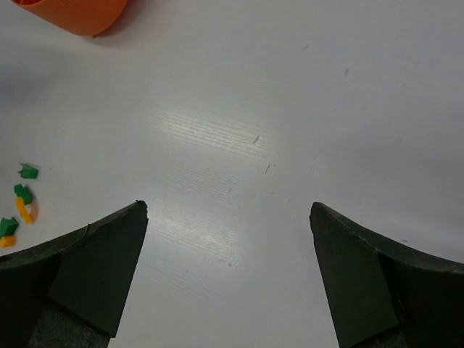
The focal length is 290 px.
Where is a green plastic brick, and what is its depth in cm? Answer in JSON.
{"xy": [22, 191], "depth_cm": 44.2}
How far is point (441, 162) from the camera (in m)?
0.270
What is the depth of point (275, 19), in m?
0.329
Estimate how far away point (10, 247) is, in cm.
46.0
